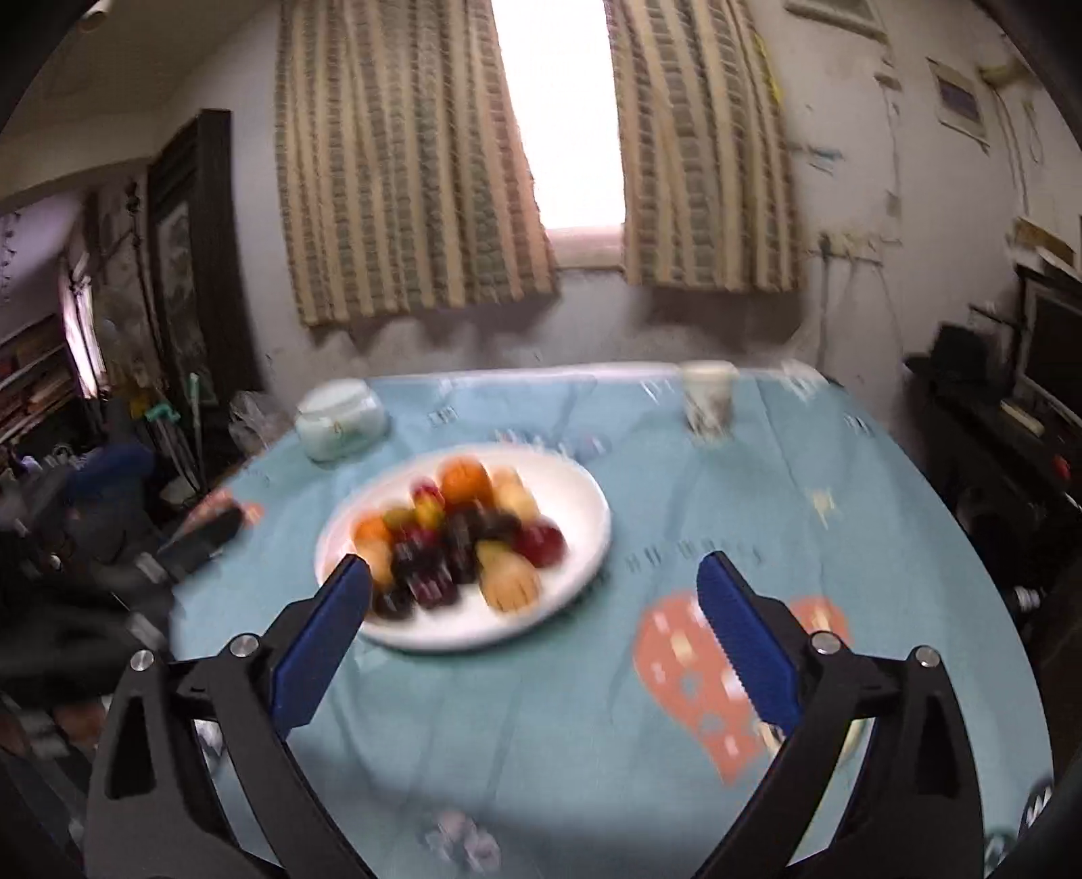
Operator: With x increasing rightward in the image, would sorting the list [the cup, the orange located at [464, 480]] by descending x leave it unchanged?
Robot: yes
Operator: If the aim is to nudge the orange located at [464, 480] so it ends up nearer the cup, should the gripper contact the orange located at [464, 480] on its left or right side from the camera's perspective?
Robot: left
